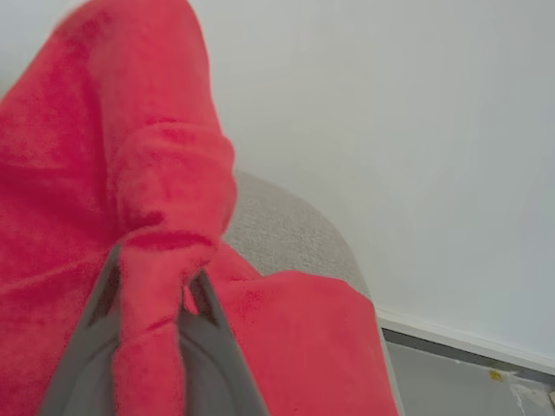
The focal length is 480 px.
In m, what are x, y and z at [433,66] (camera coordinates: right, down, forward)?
(0.123, -0.115, 0.434)

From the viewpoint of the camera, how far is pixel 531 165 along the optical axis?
0.52 metres

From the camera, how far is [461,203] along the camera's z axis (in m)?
0.55

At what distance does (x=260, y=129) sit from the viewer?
0.45m

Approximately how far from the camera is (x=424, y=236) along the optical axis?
576mm

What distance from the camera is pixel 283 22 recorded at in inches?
15.35

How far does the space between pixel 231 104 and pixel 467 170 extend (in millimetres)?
243

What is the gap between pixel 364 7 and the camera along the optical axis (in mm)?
392

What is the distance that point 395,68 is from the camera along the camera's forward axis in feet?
1.41

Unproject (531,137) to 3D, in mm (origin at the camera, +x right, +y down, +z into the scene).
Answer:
(225, -62, 495)

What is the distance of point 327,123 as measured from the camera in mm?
458

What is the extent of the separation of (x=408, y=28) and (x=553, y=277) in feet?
1.33

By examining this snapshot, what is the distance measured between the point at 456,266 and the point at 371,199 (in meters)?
0.17

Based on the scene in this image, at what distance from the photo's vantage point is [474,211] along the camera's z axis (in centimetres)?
55.5

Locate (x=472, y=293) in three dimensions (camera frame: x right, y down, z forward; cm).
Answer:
(23.9, 11.0, 66.1)

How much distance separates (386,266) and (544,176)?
0.18 meters
